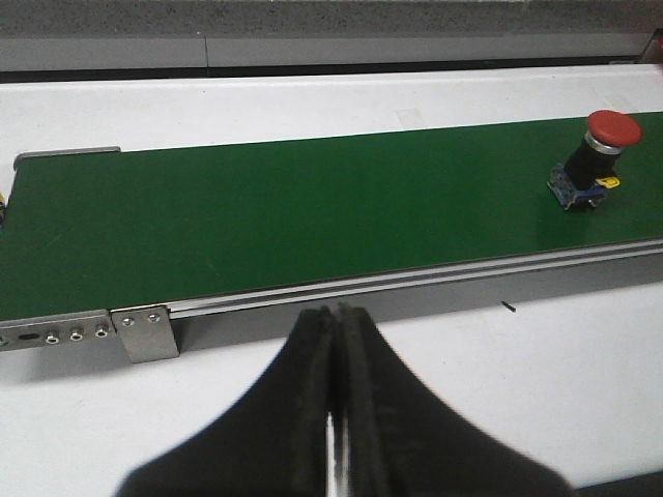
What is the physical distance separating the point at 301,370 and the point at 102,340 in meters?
0.34

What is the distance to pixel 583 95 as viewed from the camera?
649 mm

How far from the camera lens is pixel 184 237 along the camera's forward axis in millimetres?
361

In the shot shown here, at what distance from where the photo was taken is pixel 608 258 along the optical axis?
409 mm

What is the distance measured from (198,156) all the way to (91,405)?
7.81 inches

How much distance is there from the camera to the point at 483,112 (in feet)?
1.99

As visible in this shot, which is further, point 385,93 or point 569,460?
point 385,93

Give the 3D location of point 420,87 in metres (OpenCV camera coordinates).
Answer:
(0.109, -0.171, 0.630)

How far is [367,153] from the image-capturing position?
437 millimetres

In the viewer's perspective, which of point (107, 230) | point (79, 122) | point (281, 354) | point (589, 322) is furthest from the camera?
point (79, 122)

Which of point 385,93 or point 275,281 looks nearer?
point 275,281

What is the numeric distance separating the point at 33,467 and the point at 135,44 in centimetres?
42.5

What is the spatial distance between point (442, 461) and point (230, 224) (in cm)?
32.5

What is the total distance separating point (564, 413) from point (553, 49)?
1.604 feet

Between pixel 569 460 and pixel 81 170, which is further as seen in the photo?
pixel 81 170

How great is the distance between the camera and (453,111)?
1.981 feet

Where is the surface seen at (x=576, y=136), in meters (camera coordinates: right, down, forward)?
(0.227, -0.083, 0.476)

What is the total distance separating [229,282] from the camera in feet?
1.11

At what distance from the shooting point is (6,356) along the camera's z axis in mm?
365

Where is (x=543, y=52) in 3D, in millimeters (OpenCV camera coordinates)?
(277, -227, 672)

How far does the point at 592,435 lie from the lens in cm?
36.4

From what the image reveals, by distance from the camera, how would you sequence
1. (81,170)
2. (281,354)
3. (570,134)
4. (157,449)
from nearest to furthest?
(281,354), (157,449), (81,170), (570,134)

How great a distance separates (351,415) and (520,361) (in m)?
0.36
